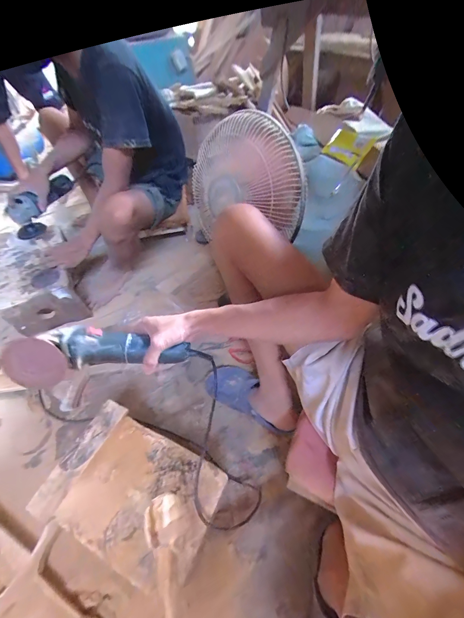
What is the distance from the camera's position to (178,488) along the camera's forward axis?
541 mm

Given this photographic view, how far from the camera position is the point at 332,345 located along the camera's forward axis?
48.8 centimetres

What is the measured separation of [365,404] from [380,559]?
0.640 ft

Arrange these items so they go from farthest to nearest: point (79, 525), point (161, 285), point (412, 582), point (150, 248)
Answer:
point (150, 248) → point (161, 285) → point (79, 525) → point (412, 582)

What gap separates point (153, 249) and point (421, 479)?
1.11m

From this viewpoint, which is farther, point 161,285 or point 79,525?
point 161,285

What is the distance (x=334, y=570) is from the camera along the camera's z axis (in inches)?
19.57

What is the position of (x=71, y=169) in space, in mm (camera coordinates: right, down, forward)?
(-609, -532, 1046)

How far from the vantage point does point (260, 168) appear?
686mm

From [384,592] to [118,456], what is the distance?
1.625ft

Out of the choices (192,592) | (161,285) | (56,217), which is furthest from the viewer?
(56,217)

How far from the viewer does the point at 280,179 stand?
22.39 inches

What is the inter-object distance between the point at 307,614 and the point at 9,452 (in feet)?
2.67

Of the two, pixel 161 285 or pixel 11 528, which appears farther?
pixel 161 285

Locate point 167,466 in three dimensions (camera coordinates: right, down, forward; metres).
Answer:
(-0.134, 0.326, 0.567)

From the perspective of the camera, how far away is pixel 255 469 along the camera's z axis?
2.293ft

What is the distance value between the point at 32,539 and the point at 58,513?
20.4 cm

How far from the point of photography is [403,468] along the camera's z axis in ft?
1.17

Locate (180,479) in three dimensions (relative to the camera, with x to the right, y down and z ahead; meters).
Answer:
(-0.104, 0.343, 0.551)

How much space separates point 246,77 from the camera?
3.803 ft

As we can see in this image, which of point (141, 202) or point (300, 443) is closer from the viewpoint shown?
point (300, 443)

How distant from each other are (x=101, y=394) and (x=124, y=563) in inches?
18.96

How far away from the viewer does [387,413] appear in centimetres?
38.7
